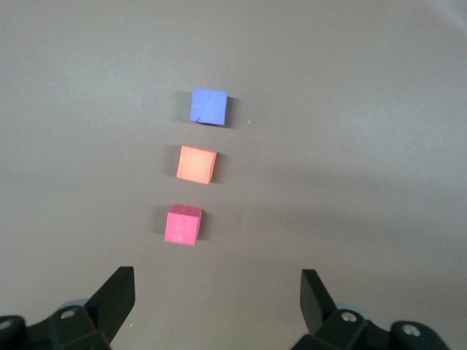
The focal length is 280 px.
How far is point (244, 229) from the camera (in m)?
0.610
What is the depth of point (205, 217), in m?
0.605
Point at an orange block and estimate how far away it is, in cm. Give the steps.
Location: (195, 164)
Edge pixels: (178, 161), (213, 168)
Span in the image = sqrt((213 - 178)^2 + (168 - 161)^2) = 36 px
Actual span ≈ 6.5 cm
Distance from the camera = focal length * actual span / span in the image = 280 * 6.5 / 36 = 50.6 cm
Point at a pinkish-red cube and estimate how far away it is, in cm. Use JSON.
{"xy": [183, 225], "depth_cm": 54.8}
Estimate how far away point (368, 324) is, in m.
0.103
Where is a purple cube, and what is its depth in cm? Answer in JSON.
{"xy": [209, 107], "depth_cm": 51.4}
